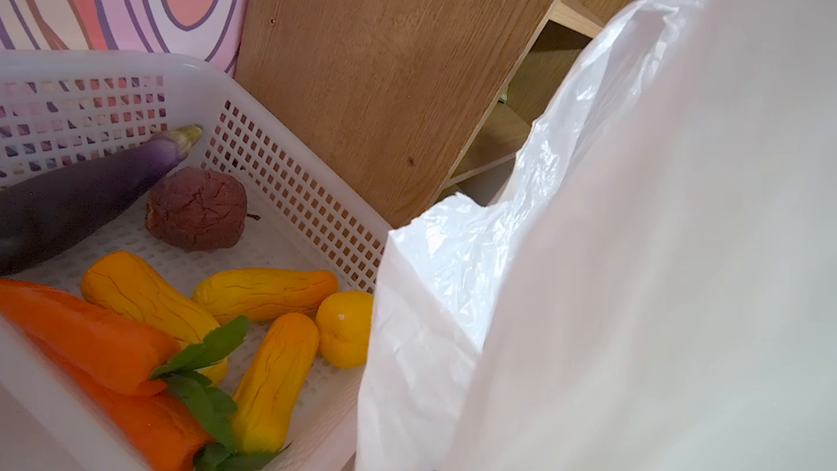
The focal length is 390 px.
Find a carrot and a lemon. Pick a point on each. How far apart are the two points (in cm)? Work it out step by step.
Carrot: pixel (116, 347), depth ≈ 23.9 cm
Lemon: pixel (343, 318), depth ≈ 34.1 cm
Gap in the image plane ≈ 11.1 cm
Depth gap = 34.1 - 23.9 = 10.2 cm
Total distance = sqrt(gap in the image plane^2 + depth gap^2) = sqrt(11.1^2 + 10.2^2) = 15.1 cm
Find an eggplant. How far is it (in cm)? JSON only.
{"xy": [46, 213], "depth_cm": 28.3}
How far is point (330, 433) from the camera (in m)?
0.243
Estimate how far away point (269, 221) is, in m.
0.414
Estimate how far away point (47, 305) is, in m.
0.248
